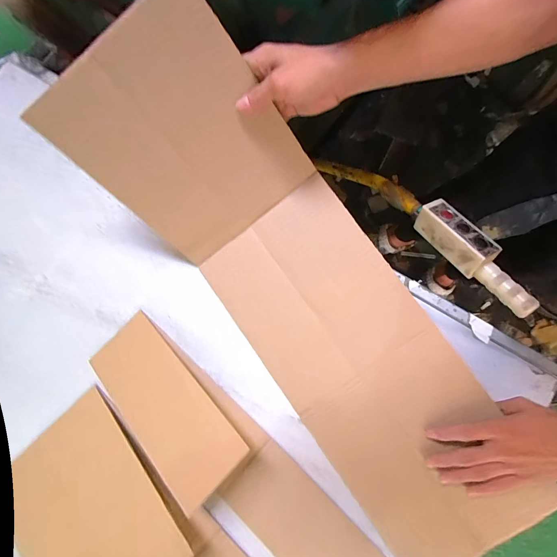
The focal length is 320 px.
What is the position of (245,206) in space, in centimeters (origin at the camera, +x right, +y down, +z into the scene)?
(-4.4, -10.2, 46.0)

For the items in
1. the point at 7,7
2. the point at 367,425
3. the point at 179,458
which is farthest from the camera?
the point at 7,7

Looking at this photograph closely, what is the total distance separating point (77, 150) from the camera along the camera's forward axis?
0.382 m

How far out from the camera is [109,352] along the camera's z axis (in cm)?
47.8

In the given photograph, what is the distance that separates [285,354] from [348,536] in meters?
0.254

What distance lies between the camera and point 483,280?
0.424 metres

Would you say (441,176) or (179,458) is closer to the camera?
(179,458)

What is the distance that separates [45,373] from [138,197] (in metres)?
0.311

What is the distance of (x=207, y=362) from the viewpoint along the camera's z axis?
0.476 meters

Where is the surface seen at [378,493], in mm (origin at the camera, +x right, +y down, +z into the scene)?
(133, 281, 412)

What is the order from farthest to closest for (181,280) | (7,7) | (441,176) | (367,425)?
(7,7) → (441,176) → (181,280) → (367,425)

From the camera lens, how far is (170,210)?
0.439m

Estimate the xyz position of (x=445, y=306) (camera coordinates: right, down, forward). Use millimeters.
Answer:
(249, 41, 458)

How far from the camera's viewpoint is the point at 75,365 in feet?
1.657

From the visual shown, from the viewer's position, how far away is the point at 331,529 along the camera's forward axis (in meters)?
0.431

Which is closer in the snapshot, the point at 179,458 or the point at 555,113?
the point at 179,458

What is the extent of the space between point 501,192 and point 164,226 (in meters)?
0.602

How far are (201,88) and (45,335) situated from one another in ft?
1.389

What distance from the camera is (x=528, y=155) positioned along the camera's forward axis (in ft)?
1.725

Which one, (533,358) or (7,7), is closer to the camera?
(533,358)

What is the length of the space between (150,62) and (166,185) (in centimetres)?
13.0

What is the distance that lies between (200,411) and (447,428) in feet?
1.054

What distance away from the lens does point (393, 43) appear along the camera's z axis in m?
0.317
